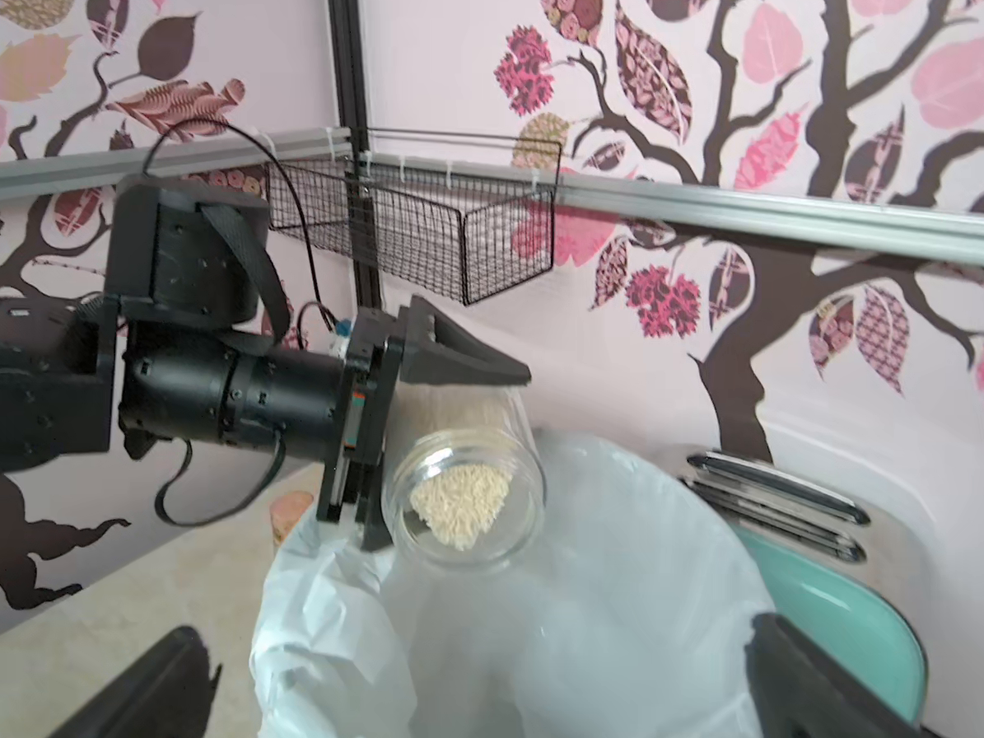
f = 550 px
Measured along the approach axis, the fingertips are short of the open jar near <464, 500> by 6 inches.
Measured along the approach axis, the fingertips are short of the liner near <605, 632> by 8 inches.
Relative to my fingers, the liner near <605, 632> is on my right.
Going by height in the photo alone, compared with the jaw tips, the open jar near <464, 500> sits higher.
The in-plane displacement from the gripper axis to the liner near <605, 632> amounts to 3 inches right and 10 inches down.
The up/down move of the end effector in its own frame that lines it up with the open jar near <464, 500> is 4 inches down.
